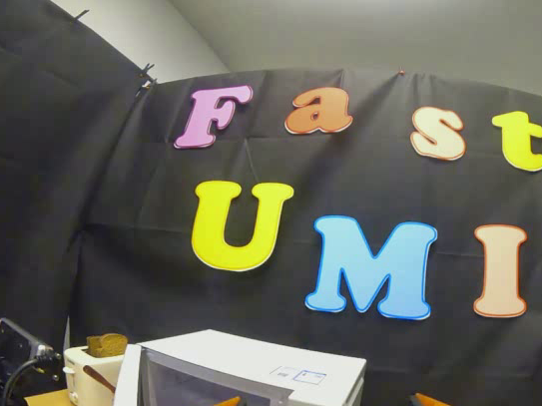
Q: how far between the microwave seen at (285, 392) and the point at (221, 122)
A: Looks like 106.5 centimetres.
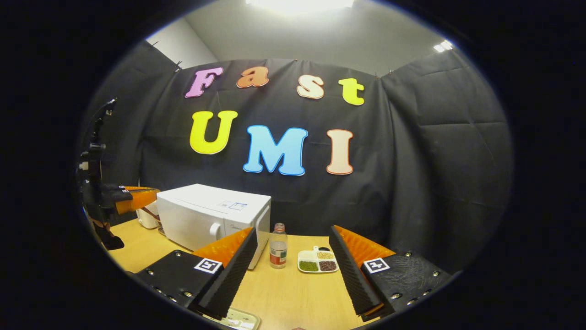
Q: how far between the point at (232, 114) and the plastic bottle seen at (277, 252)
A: Looks like 88.9 centimetres.
